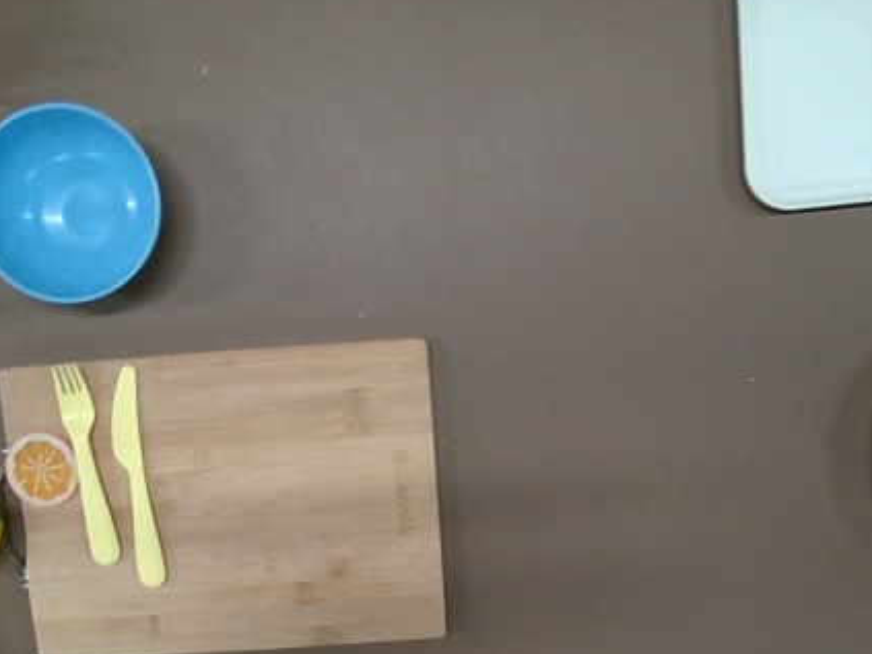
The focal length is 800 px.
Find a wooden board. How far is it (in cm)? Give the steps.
Position in the image: (289, 456)
Endpoints: (25, 514), (435, 487)
Span in the image = √((435 − 25)² + (514 − 487)²) = 411 px
Real span ≈ 31.9 cm
Distance from the camera = focal length × real span ÷ span in the image = 800 × 31.9 ÷ 411 = 62.1 cm
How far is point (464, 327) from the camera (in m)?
0.613
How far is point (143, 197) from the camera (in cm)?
57.5
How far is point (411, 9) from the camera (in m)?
0.581
